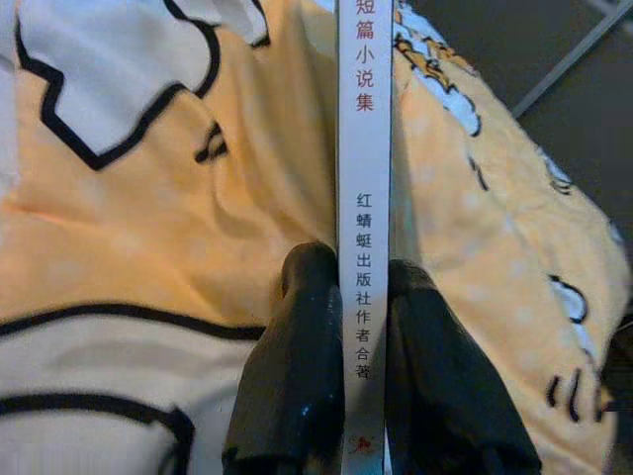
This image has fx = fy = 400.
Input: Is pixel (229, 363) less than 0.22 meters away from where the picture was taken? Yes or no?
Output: Yes
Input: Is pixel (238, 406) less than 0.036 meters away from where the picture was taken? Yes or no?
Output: No
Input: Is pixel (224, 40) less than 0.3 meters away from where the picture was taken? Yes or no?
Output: Yes
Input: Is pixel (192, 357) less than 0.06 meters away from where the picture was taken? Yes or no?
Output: No
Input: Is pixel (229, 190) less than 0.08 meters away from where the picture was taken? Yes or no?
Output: No
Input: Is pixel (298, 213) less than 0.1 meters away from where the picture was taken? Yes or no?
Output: No
